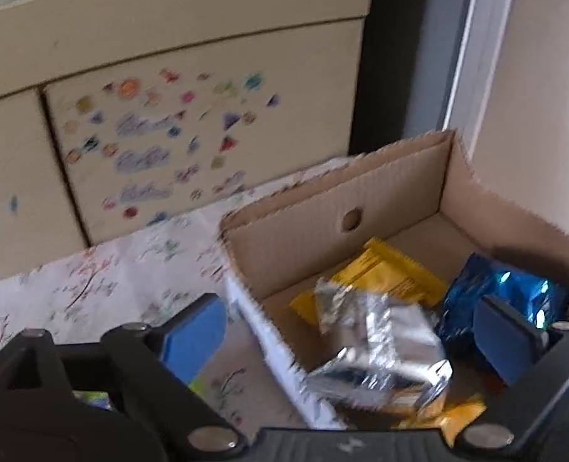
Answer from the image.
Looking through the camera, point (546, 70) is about 37.3 cm away.
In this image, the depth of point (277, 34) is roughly 33.7 cm.
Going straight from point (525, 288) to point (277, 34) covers 25.5 cm.
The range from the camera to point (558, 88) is 40.2 cm.
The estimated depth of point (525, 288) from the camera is 24.5 cm.
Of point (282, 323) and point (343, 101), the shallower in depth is point (282, 323).
